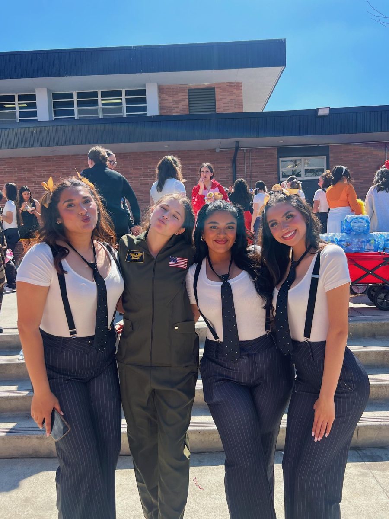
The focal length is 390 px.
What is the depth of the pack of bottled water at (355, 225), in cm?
478.1
